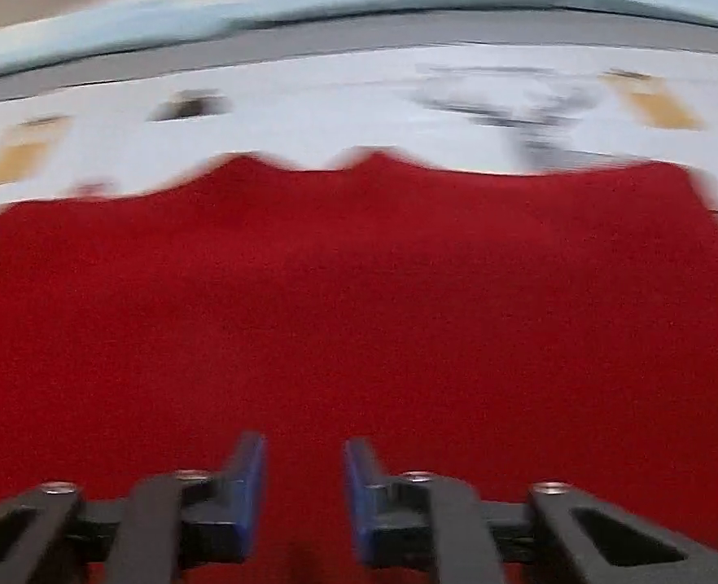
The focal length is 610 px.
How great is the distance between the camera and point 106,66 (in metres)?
0.651

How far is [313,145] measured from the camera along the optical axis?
0.483 meters

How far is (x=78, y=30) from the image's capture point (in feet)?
2.324

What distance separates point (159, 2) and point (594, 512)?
85.6 centimetres

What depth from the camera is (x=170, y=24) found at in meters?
0.701

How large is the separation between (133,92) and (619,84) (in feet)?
1.645

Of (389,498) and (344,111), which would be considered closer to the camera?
(389,498)

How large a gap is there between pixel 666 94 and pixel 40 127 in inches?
25.16

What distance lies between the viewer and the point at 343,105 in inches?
20.92

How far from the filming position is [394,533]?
0.091 metres

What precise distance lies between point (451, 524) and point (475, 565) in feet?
0.040

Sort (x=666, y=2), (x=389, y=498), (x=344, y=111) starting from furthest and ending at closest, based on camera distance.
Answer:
(x=666, y=2) > (x=344, y=111) > (x=389, y=498)

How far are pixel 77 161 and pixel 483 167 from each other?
0.344 m

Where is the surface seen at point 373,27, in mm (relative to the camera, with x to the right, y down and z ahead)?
(21, -313, 676)

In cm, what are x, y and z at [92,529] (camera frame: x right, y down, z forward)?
(-3.9, 3.5, 7.9)

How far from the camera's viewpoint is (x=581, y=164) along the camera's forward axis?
451mm

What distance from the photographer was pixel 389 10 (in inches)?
28.00

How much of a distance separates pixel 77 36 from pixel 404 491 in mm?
801

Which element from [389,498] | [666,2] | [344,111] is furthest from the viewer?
[666,2]

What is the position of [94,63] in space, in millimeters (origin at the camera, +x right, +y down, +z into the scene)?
(-320, -284, 663)

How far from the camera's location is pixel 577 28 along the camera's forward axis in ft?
2.200

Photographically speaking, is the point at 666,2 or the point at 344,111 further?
the point at 666,2

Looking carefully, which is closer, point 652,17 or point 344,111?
point 344,111
